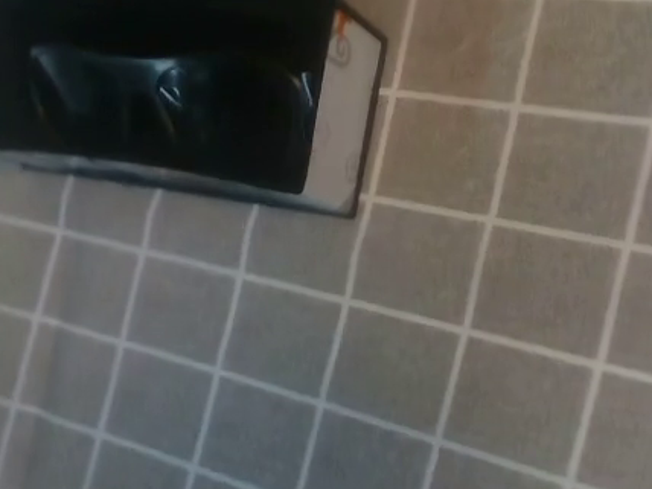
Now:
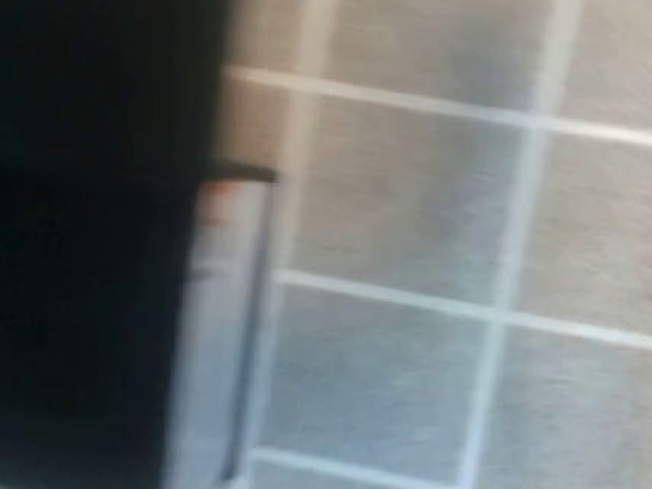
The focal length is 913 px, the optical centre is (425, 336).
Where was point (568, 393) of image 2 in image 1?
[558, 149]
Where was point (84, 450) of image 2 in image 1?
[282, 140]
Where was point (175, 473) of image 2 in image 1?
[326, 162]
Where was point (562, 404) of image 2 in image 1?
[554, 155]
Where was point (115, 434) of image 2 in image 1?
[298, 131]
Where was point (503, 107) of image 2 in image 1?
out of view
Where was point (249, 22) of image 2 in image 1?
out of view
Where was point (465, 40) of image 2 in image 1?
out of view
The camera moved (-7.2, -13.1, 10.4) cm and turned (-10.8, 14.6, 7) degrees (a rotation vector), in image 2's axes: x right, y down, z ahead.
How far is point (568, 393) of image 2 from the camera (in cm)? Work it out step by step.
Match in image 1: (558, 149)
Lens distortion: small
With the camera's turn undone = (558, 149) rotated by (10.8, -14.6, -7) degrees = (289, -41)
Disparity in y = -41 - 393 = -434 px
Pixels from centre = -41 - 336 = -377 px
Depth = (focal length × move down - pixels from centre × move ahead) / disparity = (913 × (-13.1) - (-377) × 10.4) / (-434) = (-11960.3 - (-3920.8)) / (-434) = -8039.5 / (-434) = 18.5 cm
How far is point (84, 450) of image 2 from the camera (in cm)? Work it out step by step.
Match in image 1: (282, 140)
Lens distortion: small
With the camera's turn undone = (282, 140) rotated by (10.8, -14.6, -7) degrees = (-29, -38)
Disparity in y = -38 - 450 = -488 px
Pixels from centre = -38 - 336 = -374 px
Depth = (focal length × move down - pixels from centre × move ahead) / disparity = (913 × (-13.1) - (-374) × 10.4) / (-488) = (-11960.3 - (-3889.6)) / (-488) = -8070.7 / (-488) = 16.5 cm
